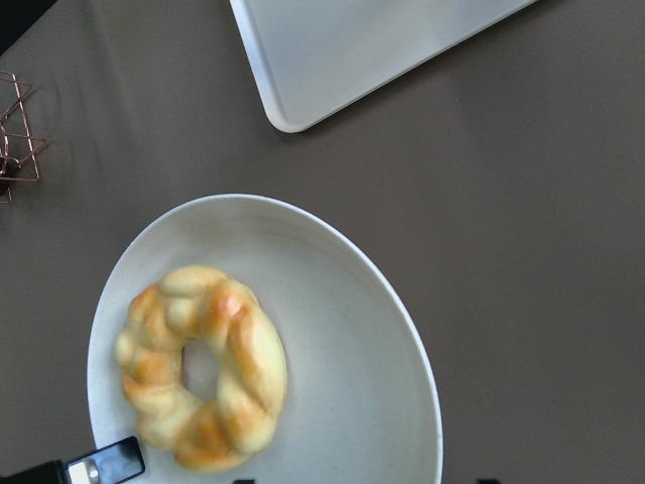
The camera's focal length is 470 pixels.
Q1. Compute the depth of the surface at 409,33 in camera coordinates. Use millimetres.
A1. 393 millimetres

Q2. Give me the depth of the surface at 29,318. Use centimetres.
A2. 72.1 centimetres

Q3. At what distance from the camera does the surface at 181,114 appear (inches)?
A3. 21.1 inches

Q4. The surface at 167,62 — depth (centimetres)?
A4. 54.1 centimetres

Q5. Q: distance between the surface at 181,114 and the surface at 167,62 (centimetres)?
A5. 6.6 centimetres

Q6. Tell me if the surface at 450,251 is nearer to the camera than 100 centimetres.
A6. yes

